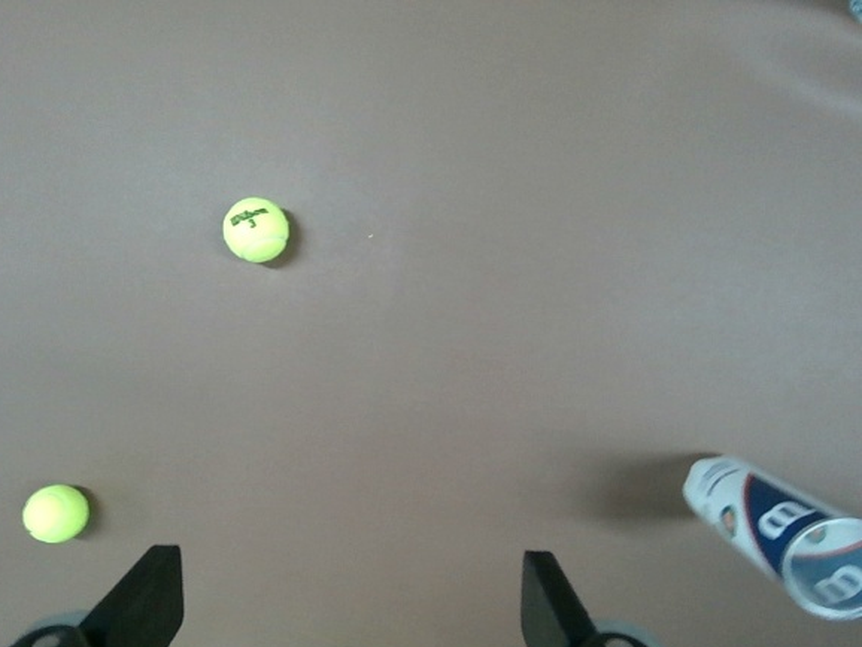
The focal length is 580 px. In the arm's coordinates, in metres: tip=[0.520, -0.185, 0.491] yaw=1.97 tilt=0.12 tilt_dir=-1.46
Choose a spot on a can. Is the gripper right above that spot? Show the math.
Can: pixel (797, 537)
Where the gripper would land: (432, 395)
Gap right in the image ≈ 0.285 m
Gap up in the image ≈ -0.090 m
Image right, in the arm's axes = (cos(yaw), sin(yaw)) = (cos(1.97), sin(1.97)) = (-0.389, 0.921)
Image up, in the arm's axes = (-sin(yaw), cos(yaw)) = (-0.921, -0.389)
Move = gap right * image right + gap up * image up = 0.285 * (-0.389, 0.921) + (-0.090) * (-0.921, -0.389) = (-0.028, 0.297) m
Goal = tip + move = (0.520, -0.185) + (-0.028, 0.297) = (0.492, 0.112) m
Distance to move = sqrt((-0.028)^2 + 0.297^2) = 0.298 m
Lined up (within 0.02 m)? 0.298 >= 0.02, so no
